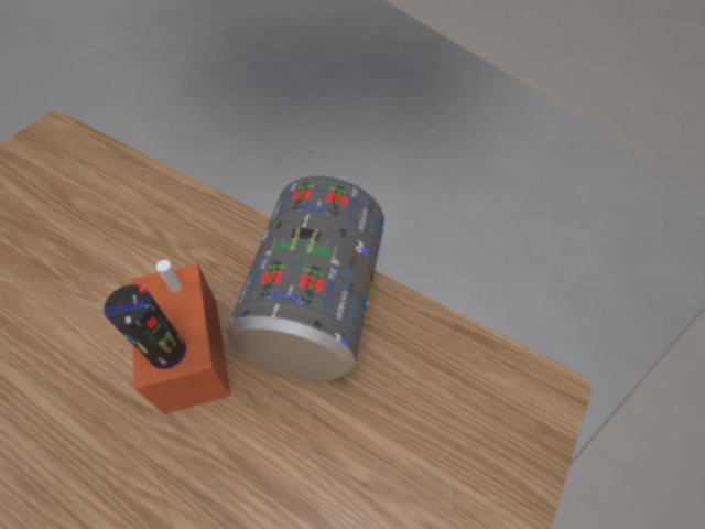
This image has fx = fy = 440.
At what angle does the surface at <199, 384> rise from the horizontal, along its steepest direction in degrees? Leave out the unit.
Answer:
90
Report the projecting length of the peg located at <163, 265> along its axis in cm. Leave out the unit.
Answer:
2
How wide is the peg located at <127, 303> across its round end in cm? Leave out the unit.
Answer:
2
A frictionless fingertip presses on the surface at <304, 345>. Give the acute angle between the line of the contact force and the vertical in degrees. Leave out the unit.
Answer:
90
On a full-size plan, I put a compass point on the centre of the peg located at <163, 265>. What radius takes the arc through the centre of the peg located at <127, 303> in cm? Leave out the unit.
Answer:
4
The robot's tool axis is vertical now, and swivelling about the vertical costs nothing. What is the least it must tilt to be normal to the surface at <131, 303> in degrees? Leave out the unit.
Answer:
0
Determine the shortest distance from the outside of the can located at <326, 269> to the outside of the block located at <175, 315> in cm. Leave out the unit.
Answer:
1
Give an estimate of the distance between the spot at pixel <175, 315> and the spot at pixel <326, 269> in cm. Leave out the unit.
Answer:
9
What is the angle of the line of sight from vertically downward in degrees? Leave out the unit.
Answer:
34
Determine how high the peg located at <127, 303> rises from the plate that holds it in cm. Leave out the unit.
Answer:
5
